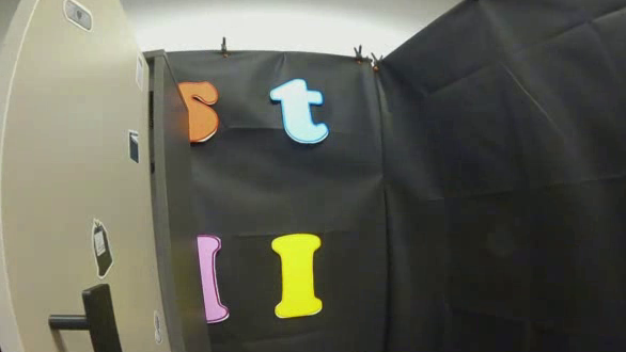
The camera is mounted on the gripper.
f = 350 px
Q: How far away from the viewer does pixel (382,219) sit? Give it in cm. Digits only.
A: 120.0
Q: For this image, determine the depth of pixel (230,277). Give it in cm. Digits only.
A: 99.4
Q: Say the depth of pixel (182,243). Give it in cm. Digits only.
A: 51.8
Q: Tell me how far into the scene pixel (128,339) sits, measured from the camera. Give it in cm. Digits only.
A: 23.9
